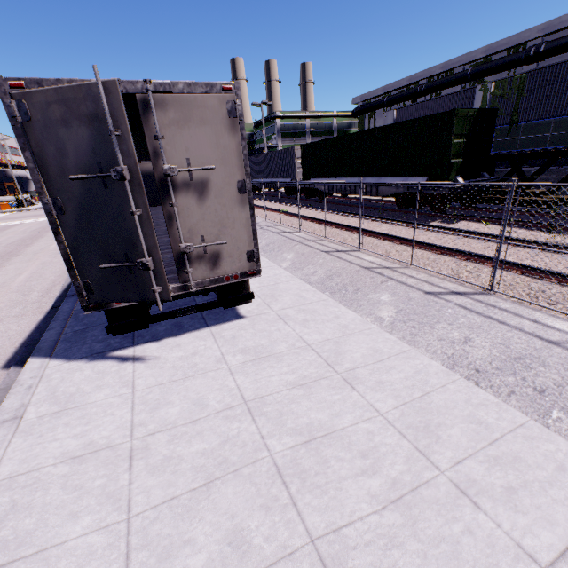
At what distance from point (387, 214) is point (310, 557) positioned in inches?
568

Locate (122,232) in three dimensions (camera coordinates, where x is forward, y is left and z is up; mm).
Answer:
(3611, 2048, 649)

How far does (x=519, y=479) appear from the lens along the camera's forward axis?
2365mm

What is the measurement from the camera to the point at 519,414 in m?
2.95

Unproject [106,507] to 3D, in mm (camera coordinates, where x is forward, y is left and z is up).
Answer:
(2428, 1514, -1908)

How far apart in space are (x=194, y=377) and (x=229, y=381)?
1.69ft

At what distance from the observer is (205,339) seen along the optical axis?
4.79 meters

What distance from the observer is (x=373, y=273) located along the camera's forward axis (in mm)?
7367

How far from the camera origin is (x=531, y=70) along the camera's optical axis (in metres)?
15.6

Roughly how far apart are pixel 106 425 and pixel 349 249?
8.10 m

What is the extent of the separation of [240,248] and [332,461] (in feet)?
10.7

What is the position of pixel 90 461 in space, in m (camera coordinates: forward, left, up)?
(2.84, 1.93, -1.78)

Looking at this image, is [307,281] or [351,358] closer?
[351,358]

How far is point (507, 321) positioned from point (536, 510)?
3444 mm

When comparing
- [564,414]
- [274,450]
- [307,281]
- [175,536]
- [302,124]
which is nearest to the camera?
[175,536]

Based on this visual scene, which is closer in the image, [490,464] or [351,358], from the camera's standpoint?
[490,464]

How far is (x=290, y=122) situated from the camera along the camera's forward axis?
224 ft

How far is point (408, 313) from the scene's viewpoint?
17.6 feet

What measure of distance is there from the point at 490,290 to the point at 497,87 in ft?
62.5

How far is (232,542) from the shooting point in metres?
2.12

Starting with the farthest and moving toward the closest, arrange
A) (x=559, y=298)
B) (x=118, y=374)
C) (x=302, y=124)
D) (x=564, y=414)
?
(x=302, y=124) > (x=559, y=298) > (x=118, y=374) > (x=564, y=414)

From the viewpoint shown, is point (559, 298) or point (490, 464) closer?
point (490, 464)

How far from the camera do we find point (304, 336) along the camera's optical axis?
4.63 metres
